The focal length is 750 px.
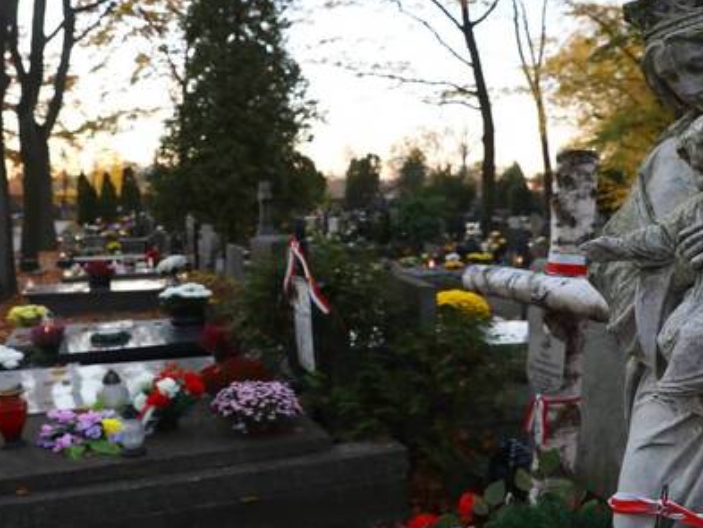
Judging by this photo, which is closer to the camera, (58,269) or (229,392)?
(229,392)

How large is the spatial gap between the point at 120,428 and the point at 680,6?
15.2 ft

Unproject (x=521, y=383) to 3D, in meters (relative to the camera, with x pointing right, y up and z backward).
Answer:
(1.74, -1.23, -7.68)

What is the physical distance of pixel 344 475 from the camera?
5418 millimetres

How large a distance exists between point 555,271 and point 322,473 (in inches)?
96.4

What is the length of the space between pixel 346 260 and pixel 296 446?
6.25 feet

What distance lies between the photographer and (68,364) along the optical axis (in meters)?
9.08

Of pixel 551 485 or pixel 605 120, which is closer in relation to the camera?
pixel 551 485

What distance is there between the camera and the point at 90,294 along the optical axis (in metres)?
13.8

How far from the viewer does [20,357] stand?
28.8 ft

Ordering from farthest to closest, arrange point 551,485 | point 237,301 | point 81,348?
point 81,348 → point 237,301 → point 551,485

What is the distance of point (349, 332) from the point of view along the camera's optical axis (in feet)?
21.4

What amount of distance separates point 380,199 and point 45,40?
2340 cm

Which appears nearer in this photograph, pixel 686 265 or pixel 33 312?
pixel 686 265

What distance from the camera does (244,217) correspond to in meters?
23.1

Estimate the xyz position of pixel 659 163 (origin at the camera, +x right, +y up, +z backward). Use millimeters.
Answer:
(894, 291, -2170)

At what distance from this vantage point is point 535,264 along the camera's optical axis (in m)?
7.68

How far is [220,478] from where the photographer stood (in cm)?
510

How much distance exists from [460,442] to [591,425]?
4.31 ft

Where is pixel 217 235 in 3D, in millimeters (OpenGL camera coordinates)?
(-3657, 780, -20377)

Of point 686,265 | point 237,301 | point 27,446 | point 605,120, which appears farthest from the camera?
point 605,120

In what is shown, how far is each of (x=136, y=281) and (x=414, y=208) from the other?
477 inches

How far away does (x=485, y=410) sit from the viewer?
6482 millimetres
